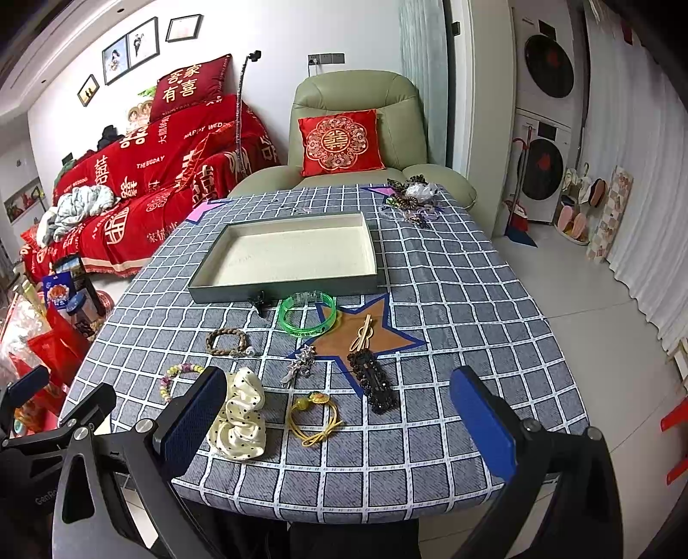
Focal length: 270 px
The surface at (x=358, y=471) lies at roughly 20.3 centimetres from the camera.
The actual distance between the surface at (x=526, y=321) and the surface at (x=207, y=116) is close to 199.5 centimetres.
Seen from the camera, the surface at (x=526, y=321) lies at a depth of 31.0 centimetres.
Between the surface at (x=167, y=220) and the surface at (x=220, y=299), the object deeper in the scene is the surface at (x=167, y=220).
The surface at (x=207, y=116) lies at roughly 134.6 centimetres from the camera.
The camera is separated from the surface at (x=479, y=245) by 46.1 centimetres.
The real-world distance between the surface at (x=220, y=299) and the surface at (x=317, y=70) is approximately 189.1 centimetres.
